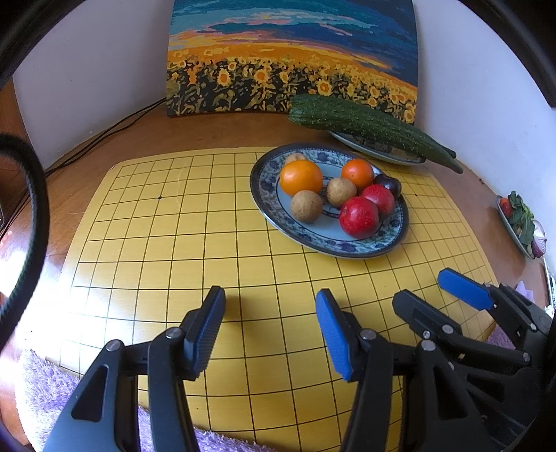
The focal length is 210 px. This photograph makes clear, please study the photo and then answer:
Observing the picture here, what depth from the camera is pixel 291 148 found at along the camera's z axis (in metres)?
0.216

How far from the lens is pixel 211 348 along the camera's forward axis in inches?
3.33

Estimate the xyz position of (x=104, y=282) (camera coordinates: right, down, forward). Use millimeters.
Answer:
(-124, 34, 122)

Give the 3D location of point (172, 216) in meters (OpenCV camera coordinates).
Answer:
(-0.082, -0.017, 0.165)

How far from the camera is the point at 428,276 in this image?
14.7cm

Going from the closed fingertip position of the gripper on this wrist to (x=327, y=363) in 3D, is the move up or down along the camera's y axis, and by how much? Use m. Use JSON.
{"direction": "down", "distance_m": 0.040}

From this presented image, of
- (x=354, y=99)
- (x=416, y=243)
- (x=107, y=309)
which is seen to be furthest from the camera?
(x=354, y=99)

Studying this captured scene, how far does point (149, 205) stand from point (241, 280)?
0.112 meters

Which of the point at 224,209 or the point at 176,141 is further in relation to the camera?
the point at 176,141

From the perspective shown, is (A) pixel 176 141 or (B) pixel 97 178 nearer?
(B) pixel 97 178

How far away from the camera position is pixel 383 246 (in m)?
0.148

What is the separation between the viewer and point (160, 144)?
9.71 inches

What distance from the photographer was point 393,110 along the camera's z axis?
0.322 meters

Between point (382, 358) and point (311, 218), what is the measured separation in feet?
0.358

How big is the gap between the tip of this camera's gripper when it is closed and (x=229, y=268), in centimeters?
3.2

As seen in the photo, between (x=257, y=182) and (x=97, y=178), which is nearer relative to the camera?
(x=257, y=182)

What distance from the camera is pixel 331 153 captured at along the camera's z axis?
8.81 inches

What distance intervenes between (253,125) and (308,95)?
95 mm

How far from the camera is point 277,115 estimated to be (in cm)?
32.0

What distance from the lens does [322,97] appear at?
0.249 meters

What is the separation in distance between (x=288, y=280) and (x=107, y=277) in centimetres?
13.7

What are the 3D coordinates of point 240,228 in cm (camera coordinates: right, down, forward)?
(-2.2, -0.6, 16.2)

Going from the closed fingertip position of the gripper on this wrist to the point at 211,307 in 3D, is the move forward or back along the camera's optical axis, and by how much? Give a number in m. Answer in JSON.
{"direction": "back", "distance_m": 0.034}

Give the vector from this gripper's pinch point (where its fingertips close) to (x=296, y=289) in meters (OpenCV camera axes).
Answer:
(0.017, 0.000, 0.005)

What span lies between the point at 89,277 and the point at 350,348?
0.182 m

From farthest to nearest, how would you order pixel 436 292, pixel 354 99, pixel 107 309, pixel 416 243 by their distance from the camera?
pixel 354 99 → pixel 416 243 → pixel 436 292 → pixel 107 309

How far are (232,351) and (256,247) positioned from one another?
0.074 m
